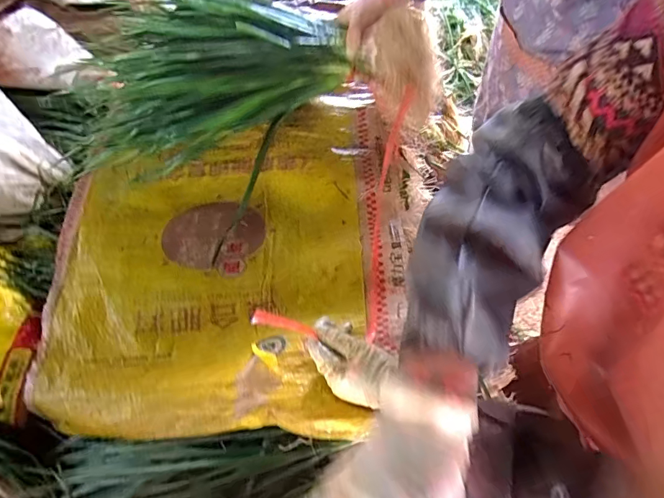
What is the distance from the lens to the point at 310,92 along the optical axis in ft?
2.422

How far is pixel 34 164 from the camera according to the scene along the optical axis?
0.743 meters

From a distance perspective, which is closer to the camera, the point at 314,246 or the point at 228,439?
the point at 228,439

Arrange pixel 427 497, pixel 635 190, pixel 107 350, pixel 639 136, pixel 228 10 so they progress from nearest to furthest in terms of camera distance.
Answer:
1. pixel 635 190
2. pixel 427 497
3. pixel 639 136
4. pixel 107 350
5. pixel 228 10

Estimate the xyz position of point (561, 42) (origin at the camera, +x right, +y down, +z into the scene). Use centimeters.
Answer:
(30.1, -27.2, 56.0)

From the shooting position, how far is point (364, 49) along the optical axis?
702 mm

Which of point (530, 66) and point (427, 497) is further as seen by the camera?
point (530, 66)

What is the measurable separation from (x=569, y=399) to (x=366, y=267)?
0.306 metres

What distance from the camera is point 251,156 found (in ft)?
2.317

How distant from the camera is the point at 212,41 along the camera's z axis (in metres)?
0.651

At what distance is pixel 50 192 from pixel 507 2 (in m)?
0.829

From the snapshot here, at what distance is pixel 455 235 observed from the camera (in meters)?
0.311

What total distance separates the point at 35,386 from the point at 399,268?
1.680ft

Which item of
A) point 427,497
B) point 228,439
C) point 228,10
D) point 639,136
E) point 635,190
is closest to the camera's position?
point 635,190

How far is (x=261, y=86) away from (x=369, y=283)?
1.167ft

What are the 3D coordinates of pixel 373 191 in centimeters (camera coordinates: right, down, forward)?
(6.6, -9.1, 67.5)

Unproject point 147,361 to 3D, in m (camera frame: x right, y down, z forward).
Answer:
(-0.245, 0.149, 0.566)

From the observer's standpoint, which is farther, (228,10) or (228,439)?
(228,10)

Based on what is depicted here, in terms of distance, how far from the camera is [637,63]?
0.254m

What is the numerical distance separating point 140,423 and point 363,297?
0.313 metres

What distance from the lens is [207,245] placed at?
648 mm

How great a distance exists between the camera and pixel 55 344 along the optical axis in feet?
1.943

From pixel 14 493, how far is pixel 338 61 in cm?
75.3
